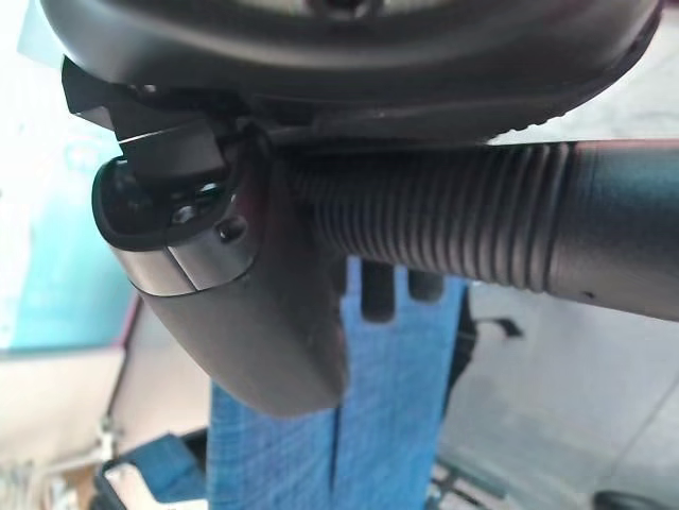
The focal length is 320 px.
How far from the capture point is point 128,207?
2.32 inches

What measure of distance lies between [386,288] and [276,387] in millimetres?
63

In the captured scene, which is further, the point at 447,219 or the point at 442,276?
the point at 442,276

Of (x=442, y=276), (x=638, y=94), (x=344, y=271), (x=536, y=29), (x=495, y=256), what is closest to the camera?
(x=536, y=29)

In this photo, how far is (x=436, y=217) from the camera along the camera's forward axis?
0.064 m

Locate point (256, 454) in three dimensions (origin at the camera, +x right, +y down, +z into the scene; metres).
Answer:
(-0.036, 0.082, 0.140)

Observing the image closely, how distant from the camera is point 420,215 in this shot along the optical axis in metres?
0.065

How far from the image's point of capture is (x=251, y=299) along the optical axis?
0.063 meters

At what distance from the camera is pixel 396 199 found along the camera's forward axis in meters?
0.067

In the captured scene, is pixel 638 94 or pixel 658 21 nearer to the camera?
pixel 658 21

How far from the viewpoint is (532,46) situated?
4.1cm

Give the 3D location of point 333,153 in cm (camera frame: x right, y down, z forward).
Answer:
(-0.1, -2.6, 7.4)

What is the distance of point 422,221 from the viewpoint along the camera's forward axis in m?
0.065

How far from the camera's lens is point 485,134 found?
6.2 centimetres

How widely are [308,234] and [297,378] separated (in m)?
0.037

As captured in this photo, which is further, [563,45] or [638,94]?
[638,94]

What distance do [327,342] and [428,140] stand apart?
5.3 centimetres

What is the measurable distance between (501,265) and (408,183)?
0.079 ft

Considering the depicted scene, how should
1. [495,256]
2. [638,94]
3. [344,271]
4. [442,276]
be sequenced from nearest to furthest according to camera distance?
1. [495,256]
2. [344,271]
3. [442,276]
4. [638,94]

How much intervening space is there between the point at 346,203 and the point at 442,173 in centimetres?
2.1

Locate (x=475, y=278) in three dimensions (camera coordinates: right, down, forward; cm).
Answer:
(2.9, 0.3, 6.7)

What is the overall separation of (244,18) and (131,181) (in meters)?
0.037

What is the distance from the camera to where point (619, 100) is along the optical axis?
0.575 metres
